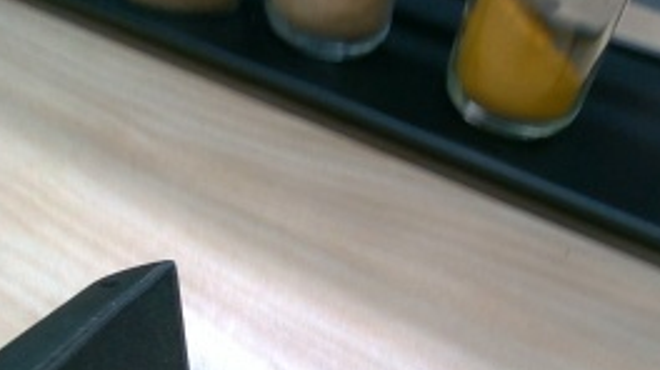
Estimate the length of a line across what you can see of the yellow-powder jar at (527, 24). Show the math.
True size ≈ 5.8 cm
Edges: (466, 7), (605, 47)
Size in pixels = sqrt((605 - 466)^2 + (47 - 7)^2) = 145 px
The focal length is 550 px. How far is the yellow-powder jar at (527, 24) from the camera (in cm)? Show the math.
Distance from the camera = focal length * true size / size in pixels = 550 * 5.8 / 145 = 22.0 cm
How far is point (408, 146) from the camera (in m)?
0.219
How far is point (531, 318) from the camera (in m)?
0.166
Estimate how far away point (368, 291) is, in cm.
15.9
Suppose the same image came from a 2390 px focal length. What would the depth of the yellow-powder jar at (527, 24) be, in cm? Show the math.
Distance from the camera = focal length * true size / size in pixels = 2390 * 5.8 / 145 = 95.6 cm
